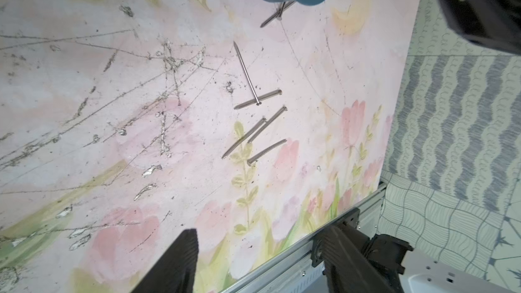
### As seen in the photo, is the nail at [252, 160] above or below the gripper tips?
above

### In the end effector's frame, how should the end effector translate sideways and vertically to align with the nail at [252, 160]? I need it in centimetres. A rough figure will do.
left by 1cm and down by 8cm

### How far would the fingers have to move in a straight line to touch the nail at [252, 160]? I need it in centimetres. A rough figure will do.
19cm

